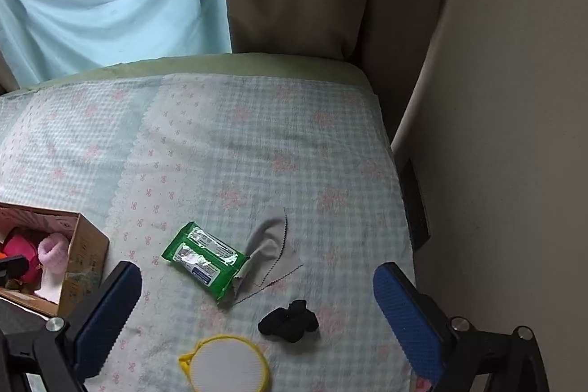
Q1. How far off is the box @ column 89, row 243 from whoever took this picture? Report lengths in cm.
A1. 37.4

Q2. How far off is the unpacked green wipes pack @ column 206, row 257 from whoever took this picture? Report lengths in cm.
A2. 38.5

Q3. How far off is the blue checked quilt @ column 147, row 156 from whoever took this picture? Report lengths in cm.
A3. 52.9

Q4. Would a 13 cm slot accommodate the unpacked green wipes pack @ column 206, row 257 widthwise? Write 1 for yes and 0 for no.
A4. 1

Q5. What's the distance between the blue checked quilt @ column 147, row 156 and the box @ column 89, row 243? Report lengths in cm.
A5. 22.0

